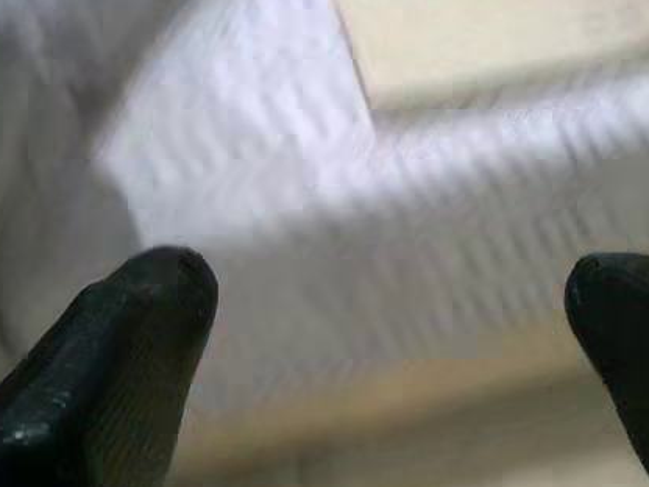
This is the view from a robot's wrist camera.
pixel (70, 242) observed depth	34.4 centimetres
pixel (236, 238) distance from lens	35.9 centimetres
pixel (195, 184) / pixel (425, 174) distance	12.4 centimetres
depth at pixel (195, 184)	33.4 centimetres
pixel (276, 303)/pixel (172, 233) farther from lens	pixel (276, 303)
pixel (425, 174) distance from viewpoint	34.9 centimetres
line length pixel (236, 238) to pixel (275, 119)	7.2 centimetres
